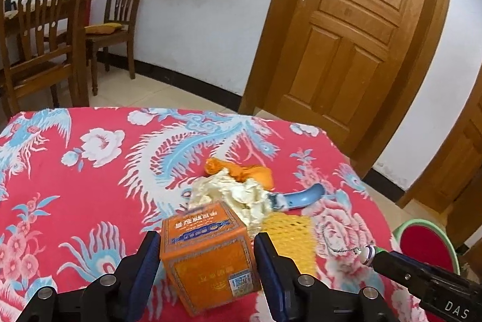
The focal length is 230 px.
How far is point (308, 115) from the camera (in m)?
1.447
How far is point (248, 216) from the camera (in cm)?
17.3
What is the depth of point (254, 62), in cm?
123.3
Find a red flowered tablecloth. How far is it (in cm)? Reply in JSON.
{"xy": [69, 221], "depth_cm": 17.4}
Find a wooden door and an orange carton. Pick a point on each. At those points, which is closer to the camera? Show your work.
Wooden door: at (349, 35), depth ≈ 97.8 cm
Orange carton: at (209, 257), depth ≈ 10.4 cm
Comparison: 10.4 < 97.8
Answer: orange carton
